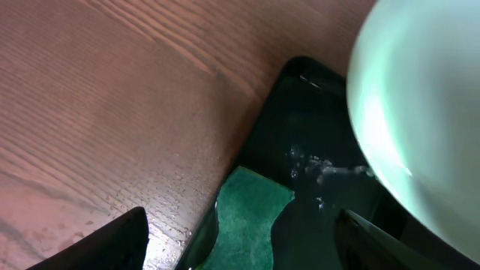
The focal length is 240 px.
the small rectangular black tray at (300, 98) offset left or right of the jaws: Right: 6.9 centimeters
pixel of the green sponge: (247, 218)
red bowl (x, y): Can't see any red bowl
